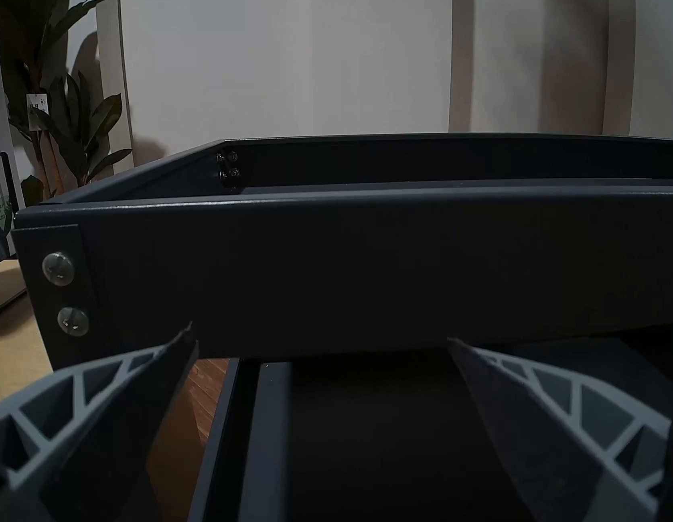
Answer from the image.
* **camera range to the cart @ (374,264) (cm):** 12.6
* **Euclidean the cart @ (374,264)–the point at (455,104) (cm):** 166.6
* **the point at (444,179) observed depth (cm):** 47.0
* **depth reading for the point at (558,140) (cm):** 45.9
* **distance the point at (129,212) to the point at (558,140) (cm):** 50.6
